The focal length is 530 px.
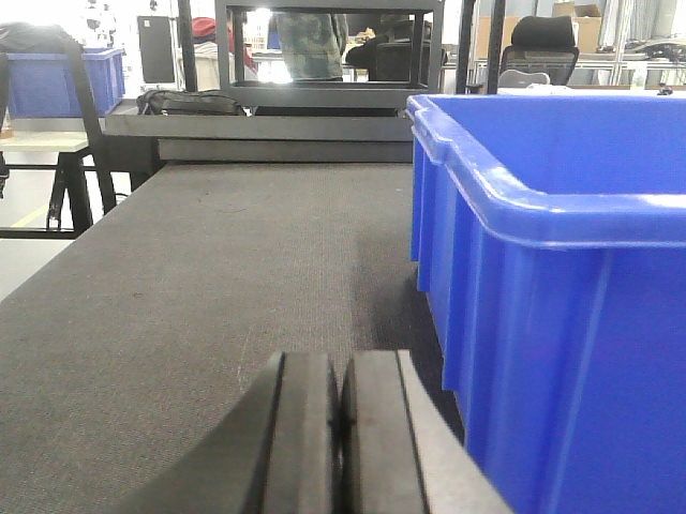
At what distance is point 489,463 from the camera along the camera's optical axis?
250 millimetres

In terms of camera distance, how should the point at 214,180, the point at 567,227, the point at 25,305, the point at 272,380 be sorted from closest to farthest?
the point at 272,380 < the point at 567,227 < the point at 25,305 < the point at 214,180

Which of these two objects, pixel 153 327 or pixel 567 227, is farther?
pixel 153 327

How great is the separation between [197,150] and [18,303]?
56.9 cm

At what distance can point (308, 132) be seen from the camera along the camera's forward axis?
99.6cm

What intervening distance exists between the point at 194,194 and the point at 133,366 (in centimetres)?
46.2

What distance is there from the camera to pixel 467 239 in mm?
282

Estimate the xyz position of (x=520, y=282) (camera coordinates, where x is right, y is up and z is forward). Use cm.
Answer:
(7.6, -1.9, 21.0)

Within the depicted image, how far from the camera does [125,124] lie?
1031mm

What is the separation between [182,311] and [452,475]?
42.3cm

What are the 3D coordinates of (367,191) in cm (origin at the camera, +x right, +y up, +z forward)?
(6.1, 6.6, 83.6)

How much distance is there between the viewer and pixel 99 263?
1.860 ft

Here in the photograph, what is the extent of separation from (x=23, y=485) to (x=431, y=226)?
0.322 metres

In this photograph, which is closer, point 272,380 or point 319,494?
point 319,494

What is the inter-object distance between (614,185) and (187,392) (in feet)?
1.456

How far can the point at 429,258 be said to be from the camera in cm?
46.0

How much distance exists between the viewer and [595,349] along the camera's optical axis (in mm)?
204

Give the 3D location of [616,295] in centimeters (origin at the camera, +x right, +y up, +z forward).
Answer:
(10.5, -2.3, 19.5)

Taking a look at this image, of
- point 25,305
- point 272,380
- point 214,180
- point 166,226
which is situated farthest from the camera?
point 214,180

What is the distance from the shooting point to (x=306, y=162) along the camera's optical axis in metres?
1.004

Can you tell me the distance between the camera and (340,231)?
0.661m

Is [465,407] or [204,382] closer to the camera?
[465,407]

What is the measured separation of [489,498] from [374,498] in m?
0.014
